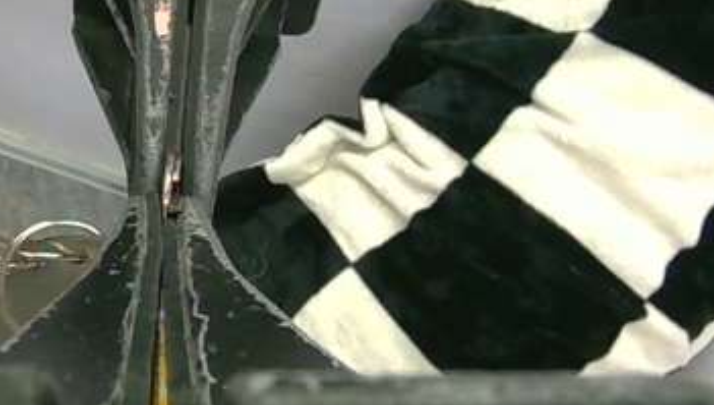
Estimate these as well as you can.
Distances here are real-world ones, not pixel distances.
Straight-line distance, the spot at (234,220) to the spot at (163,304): 64.7 centimeters.
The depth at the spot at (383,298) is 67.0 centimeters.
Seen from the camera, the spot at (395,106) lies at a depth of 71.2 centimeters.
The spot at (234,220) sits 74.0 centimeters from the camera.
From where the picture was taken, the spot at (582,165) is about 65.9 centimeters away.
